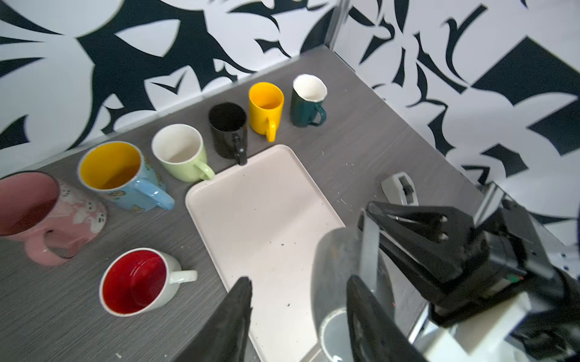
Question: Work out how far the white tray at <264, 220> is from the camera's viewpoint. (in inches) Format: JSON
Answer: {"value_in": 17.6}

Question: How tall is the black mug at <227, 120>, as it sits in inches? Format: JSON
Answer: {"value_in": 3.8}

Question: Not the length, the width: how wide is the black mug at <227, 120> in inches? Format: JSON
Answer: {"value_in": 2.8}

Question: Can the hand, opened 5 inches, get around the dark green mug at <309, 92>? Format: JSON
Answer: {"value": true}

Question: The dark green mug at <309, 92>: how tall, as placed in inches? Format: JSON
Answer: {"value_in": 4.4}

